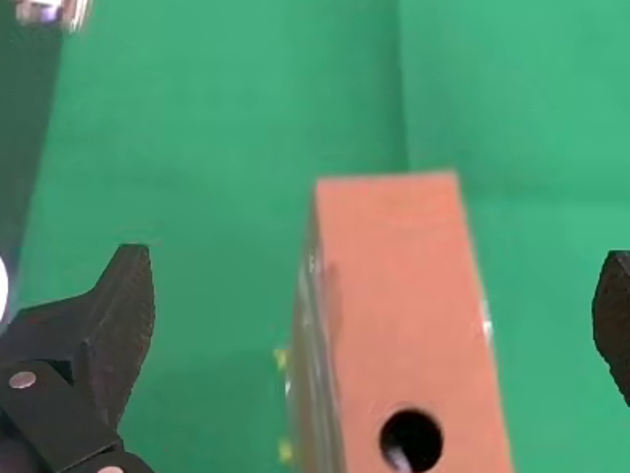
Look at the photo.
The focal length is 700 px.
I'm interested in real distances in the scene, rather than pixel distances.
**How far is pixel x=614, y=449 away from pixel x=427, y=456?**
The distance is about 311 millimeters.

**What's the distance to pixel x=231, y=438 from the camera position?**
Roughly 450 millimeters.

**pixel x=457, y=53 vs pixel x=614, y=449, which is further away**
My answer is pixel x=457, y=53.

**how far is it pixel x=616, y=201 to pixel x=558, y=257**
approx 70 millimeters

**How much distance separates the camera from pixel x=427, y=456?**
Pixel x=427, y=456 sits about 207 millimeters away.

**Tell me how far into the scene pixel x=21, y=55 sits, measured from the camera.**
I'd say 563 millimeters.

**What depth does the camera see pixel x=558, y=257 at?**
Approximately 508 millimeters.

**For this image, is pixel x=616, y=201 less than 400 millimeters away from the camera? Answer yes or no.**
no

